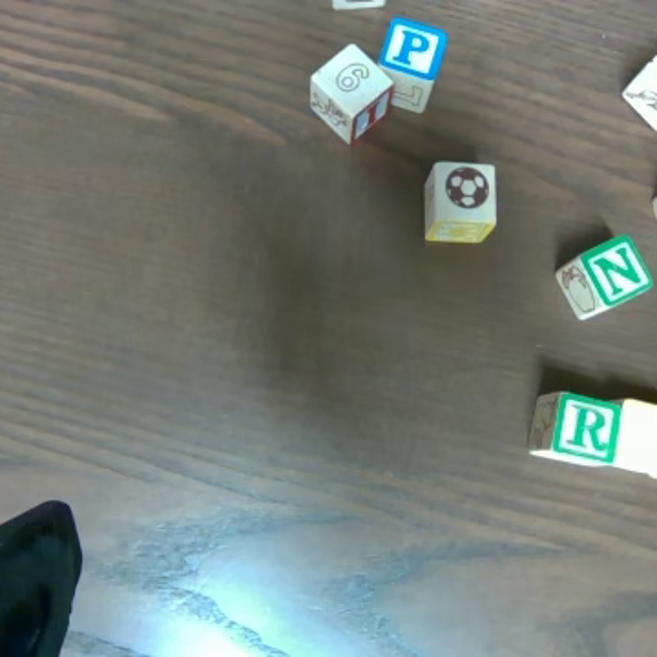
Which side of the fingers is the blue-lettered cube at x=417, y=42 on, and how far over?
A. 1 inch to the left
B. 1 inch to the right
B
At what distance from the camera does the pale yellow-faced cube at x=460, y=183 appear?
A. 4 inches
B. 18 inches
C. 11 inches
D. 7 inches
C
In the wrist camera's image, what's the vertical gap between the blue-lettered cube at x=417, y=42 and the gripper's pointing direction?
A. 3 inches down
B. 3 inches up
B
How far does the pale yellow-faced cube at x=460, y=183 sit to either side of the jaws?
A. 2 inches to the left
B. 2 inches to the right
B
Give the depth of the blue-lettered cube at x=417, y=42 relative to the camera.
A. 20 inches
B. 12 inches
B
